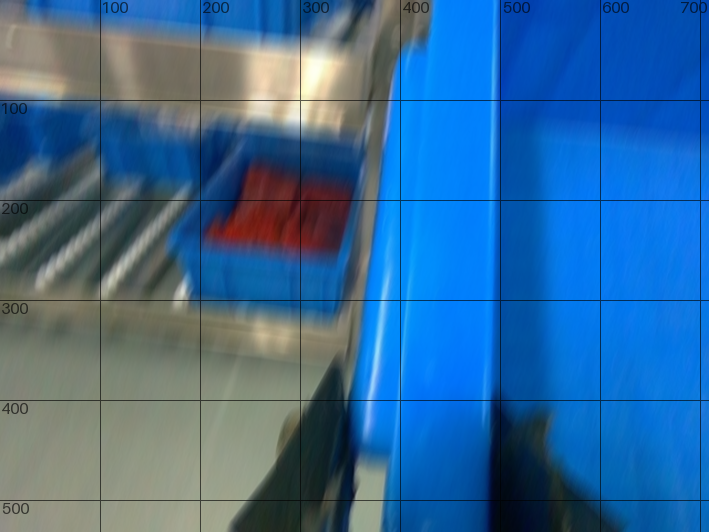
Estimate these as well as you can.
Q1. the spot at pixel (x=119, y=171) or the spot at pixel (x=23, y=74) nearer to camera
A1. the spot at pixel (x=23, y=74)

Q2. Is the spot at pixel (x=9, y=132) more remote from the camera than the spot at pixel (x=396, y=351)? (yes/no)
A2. yes

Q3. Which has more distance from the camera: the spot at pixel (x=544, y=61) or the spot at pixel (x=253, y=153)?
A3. the spot at pixel (x=253, y=153)

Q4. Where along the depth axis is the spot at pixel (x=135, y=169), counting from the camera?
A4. 1222 mm

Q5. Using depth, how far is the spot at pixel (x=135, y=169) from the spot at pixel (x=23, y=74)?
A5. 661 mm

